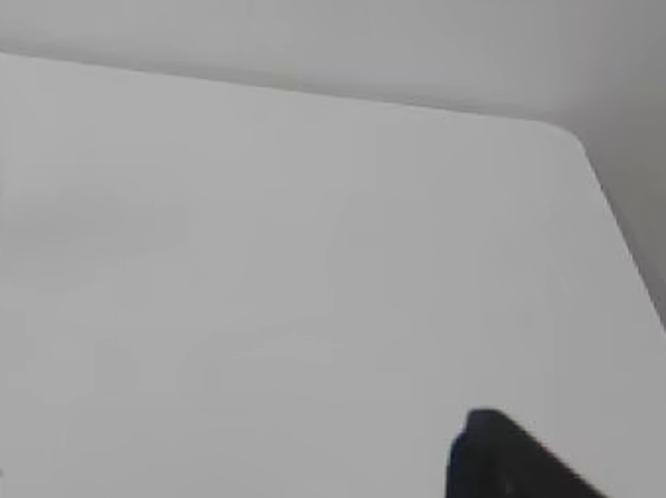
What's the z-distance of pixel <447, 311> from the camera?
Answer: 0.577 meters.
I'm trying to figure out if pixel <649, 68> or pixel <477, 267> is closer to the camera. Which?
Answer: Pixel <477, 267>.
camera to pixel <338, 137> distance pls
Answer: 0.710 meters.
Which is at less depth: pixel <406, 159> or pixel <291, 253>?
Answer: Pixel <291, 253>.
